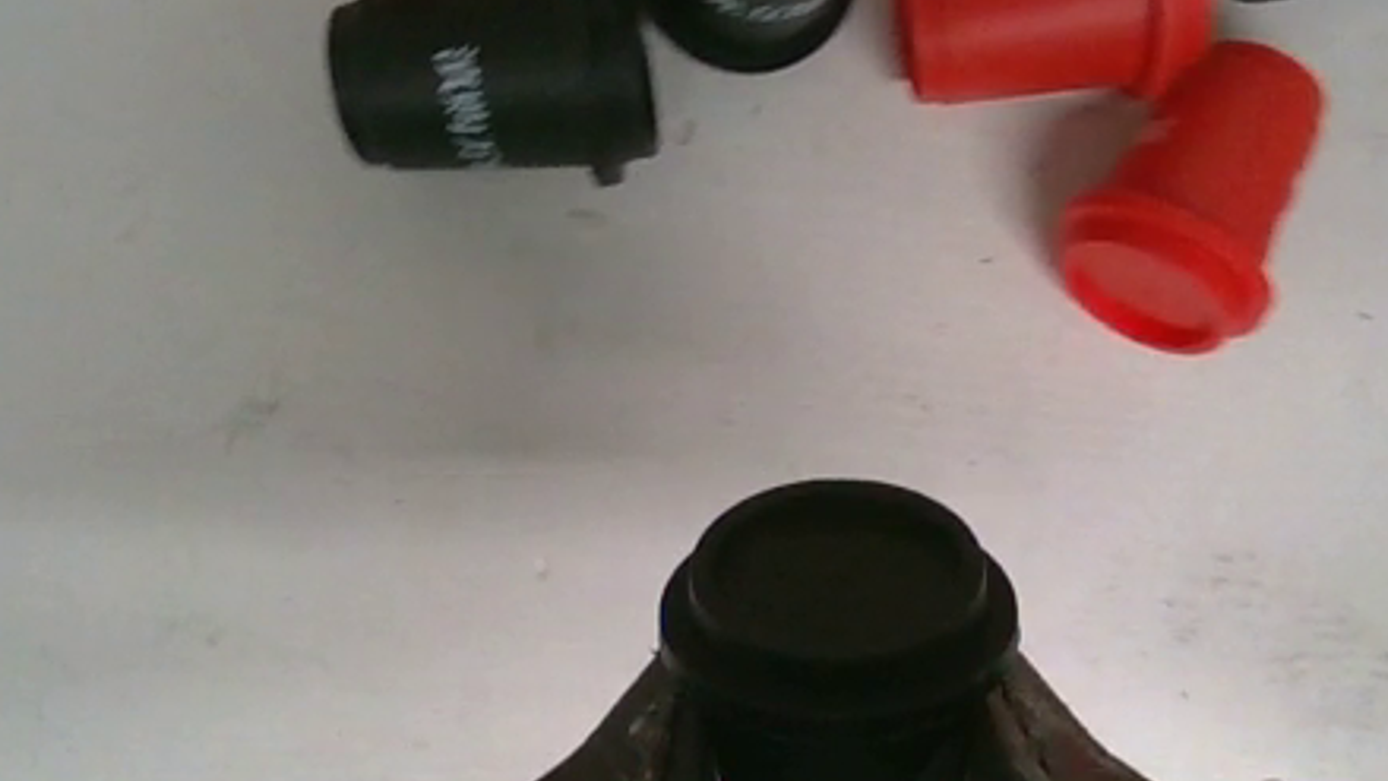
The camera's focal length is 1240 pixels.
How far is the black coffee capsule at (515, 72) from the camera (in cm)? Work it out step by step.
True size ≈ 4.4 cm
Opposite edges: (340, 110), (643, 45)
Size in pixels = √((643 − 340)² + (110 − 45)²) = 310 px
Distance = focal length × true size ÷ size in pixels = 1240 × 4.4 ÷ 310 = 17.6 cm
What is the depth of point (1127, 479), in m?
0.224
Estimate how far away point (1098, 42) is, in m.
0.186
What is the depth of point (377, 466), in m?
0.204
